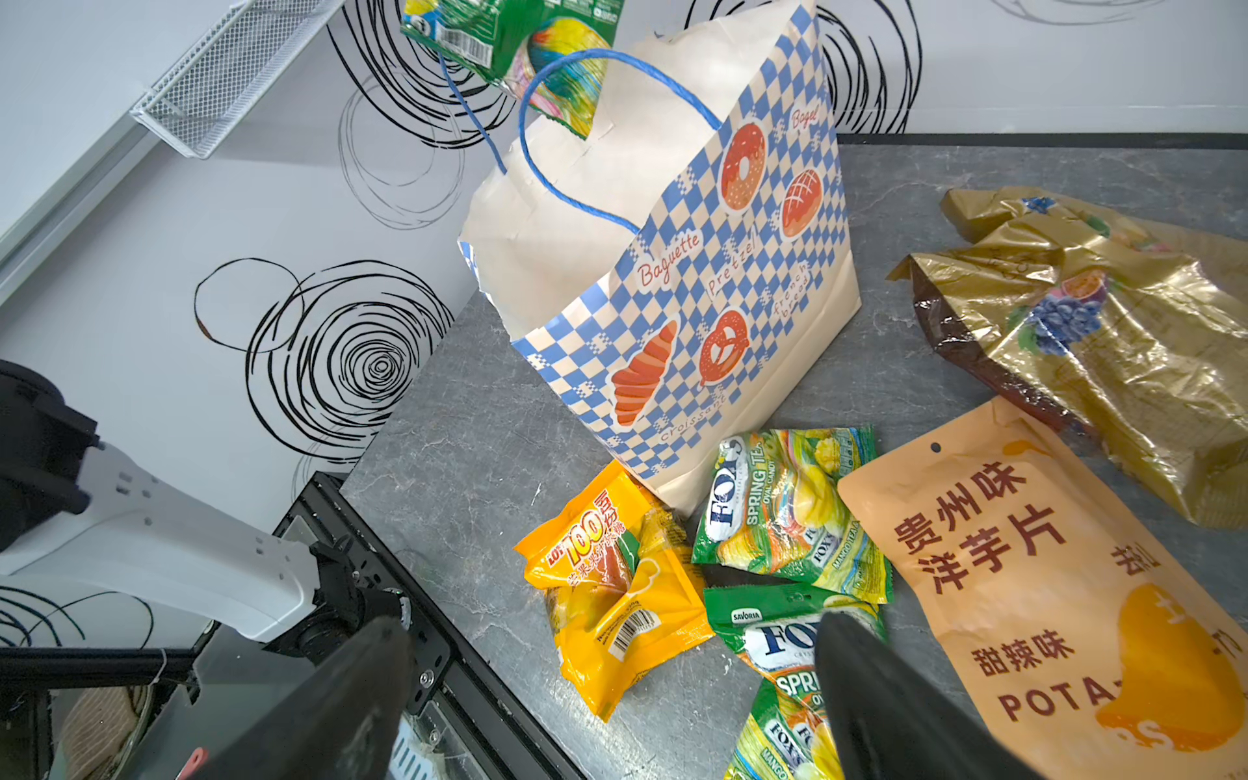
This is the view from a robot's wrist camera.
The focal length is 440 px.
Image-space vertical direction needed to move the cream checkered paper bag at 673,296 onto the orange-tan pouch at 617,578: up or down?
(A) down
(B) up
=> (A) down
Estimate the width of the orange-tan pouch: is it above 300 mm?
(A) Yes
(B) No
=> (B) No
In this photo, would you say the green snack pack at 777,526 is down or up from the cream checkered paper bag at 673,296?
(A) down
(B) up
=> (A) down
